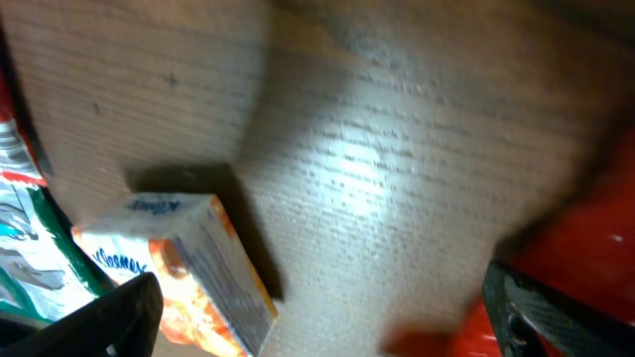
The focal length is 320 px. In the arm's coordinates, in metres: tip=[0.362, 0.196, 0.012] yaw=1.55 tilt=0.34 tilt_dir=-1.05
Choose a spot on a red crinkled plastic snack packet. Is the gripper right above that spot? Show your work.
Red crinkled plastic snack packet: pixel (18, 167)
Going straight down, the gripper lands at: (333, 240)
Offset right in the picture: about -0.130 m
Offset up in the picture: about 0.012 m
Picture right, in the arm's axes = (cos(yaw), sin(yaw)) = (cos(1.55), sin(1.55)) = (0.021, 1.000)
Picture up, in the arm's axes = (-sin(yaw), cos(yaw)) = (-1.000, 0.021)
Move = offset right * picture right + offset up * picture up = -0.130 * (0.021, 1.000) + 0.012 * (-1.000, 0.021) = (-0.015, -0.130) m
New position = tip + move = (0.362, 0.196) + (-0.015, -0.130) = (0.347, 0.066) m
Distance to move = sqrt((-0.015)^2 + (-0.130)^2) = 0.131 m
Lined up (within 0.02 m)? 0.131 >= 0.02, so no
